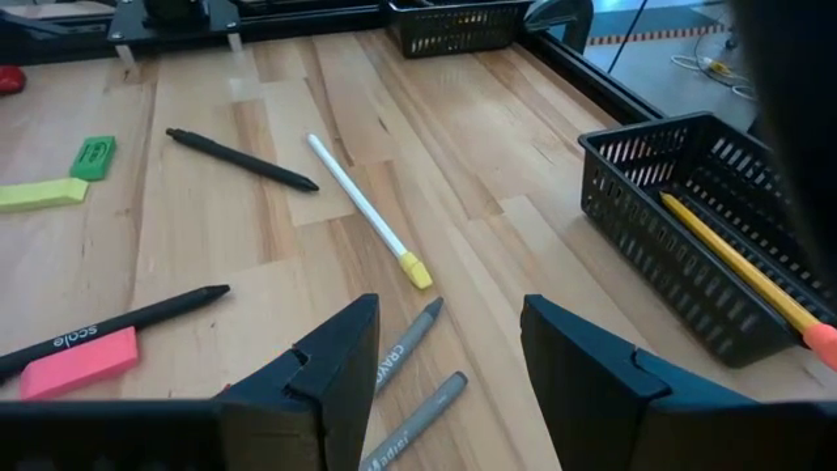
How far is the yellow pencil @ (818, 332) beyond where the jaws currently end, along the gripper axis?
4.0 centimetres.
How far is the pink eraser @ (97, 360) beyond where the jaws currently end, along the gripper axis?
7.1 centimetres.
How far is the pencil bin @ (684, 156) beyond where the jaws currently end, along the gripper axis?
20.4 centimetres.
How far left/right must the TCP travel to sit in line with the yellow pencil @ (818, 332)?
Right 14.0 centimetres.
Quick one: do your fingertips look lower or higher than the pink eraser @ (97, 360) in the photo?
Higher.
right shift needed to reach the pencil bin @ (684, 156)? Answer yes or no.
Yes.
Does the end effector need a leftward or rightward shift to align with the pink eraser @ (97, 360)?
Left.
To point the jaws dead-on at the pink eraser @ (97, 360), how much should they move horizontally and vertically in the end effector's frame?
Left 16.2 centimetres and down 6.9 centimetres.
